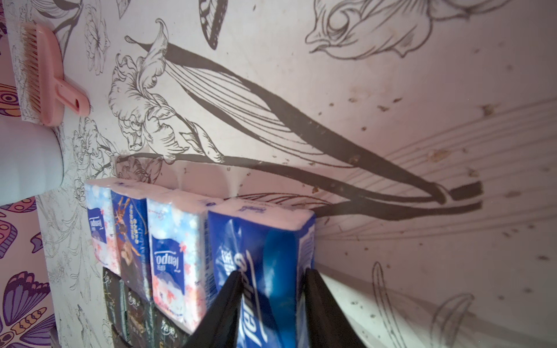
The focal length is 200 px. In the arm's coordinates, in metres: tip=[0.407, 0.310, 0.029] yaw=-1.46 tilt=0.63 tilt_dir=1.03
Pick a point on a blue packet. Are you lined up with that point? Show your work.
Blue packet: pixel (130, 195)
Where the gripper would land if lowered vertically: (274, 281)
Offset right in the picture ≈ -0.113 m
Offset up in the picture ≈ 0.030 m
Picture right, in the arm's axes = (cos(yaw), sin(yaw)) = (cos(-1.46), sin(-1.46)) = (0.111, -0.994)
Picture up, in the arm's axes = (-sin(yaw), cos(yaw)) = (0.994, 0.111)
Move = offset right × picture right + offset up × picture up = -0.113 × (0.111, -0.994) + 0.030 × (0.994, 0.111) = (0.017, 0.116) m
Goal = tip + move = (0.407, 0.310) + (0.017, 0.116) = (0.424, 0.426) m
Length of the move = √(0.017² + 0.116²) = 0.117 m
Lined up (within 0.02 m)? 0.117 ≥ 0.02, so no
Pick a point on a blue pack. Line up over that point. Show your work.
Blue pack: pixel (262, 236)
Where the gripper would land if lowered vertically: (274, 281)
Offset right in the picture ≈ 0.001 m
Offset up in the picture ≈ 0.027 m
Picture right, in the arm's axes = (cos(yaw), sin(yaw)) = (cos(-1.46), sin(-1.46)) = (0.111, -0.994)
Picture up, in the arm's axes = (-sin(yaw), cos(yaw)) = (0.994, 0.111)
Move = offset right × picture right + offset up × picture up = 0.001 × (0.111, -0.994) + 0.027 × (0.994, 0.111) = (0.027, 0.002) m
Goal = tip + move = (0.407, 0.310) + (0.027, 0.002) = (0.434, 0.312) m
Length of the move = √(0.027² + 0.002²) = 0.027 m
Lined up already (within 0.02 m)? 0.027 ≥ 0.02, so no
